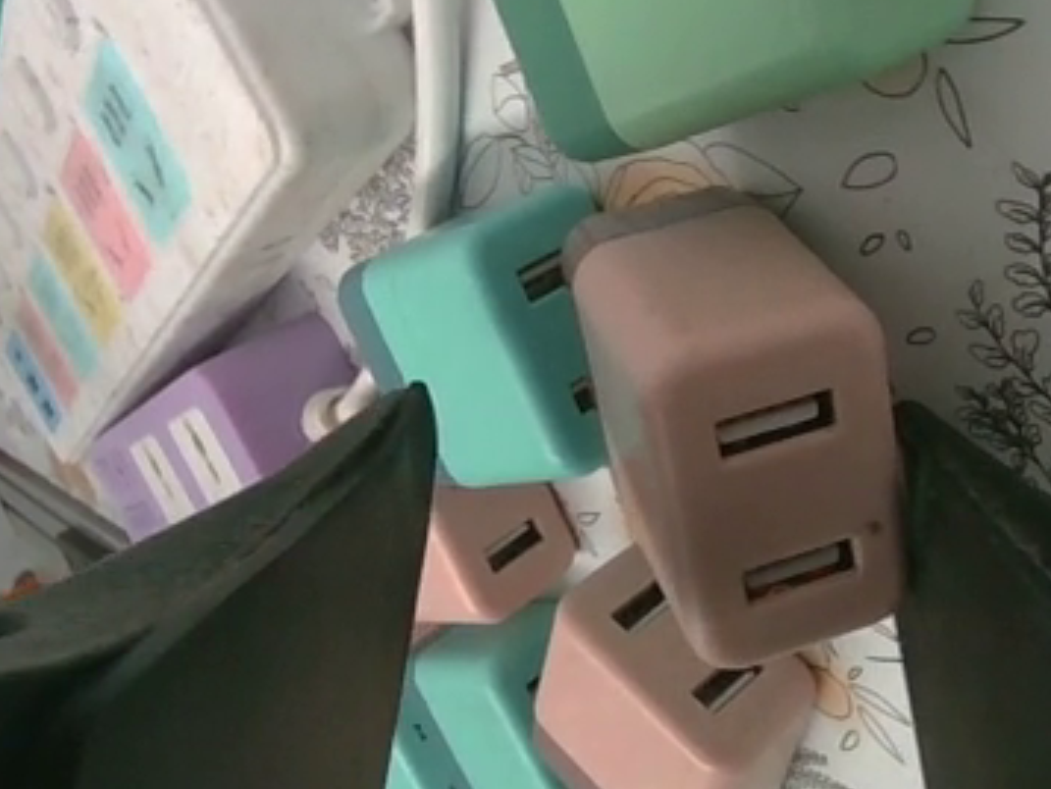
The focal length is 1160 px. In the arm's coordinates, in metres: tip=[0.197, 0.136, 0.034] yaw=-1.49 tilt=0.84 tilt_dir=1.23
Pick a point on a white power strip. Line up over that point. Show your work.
White power strip: pixel (201, 86)
Where the gripper would land: (654, 420)
Error right in the image: about -0.094 m
Error up in the image: about 0.021 m
Image right, in the arm's axes = (cos(yaw), sin(yaw)) = (cos(-1.49), sin(-1.49)) = (0.081, -0.997)
Image up, in the arm's axes = (-sin(yaw), cos(yaw)) = (0.997, 0.081)
Move = error right * image right + error up * image up = -0.094 * (0.081, -0.997) + 0.021 * (0.997, 0.081) = (0.013, 0.095) m
New position = tip + move = (0.197, 0.136) + (0.013, 0.095) = (0.210, 0.231) m
Distance to move = sqrt(0.013^2 + 0.095^2) = 0.096 m
Already lined up (within 0.02 m)? 0.096 >= 0.02, so no
